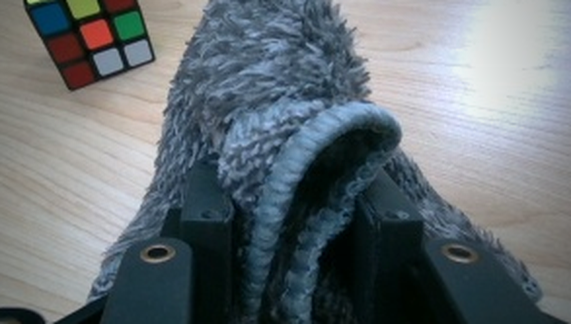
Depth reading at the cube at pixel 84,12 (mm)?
217

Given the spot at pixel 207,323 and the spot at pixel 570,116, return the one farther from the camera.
spot at pixel 570,116

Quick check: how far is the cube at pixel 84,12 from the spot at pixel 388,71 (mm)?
168

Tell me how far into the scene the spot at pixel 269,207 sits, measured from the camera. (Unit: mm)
73

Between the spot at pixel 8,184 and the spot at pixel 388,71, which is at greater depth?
spot at pixel 388,71

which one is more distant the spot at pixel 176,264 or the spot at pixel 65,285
spot at pixel 65,285

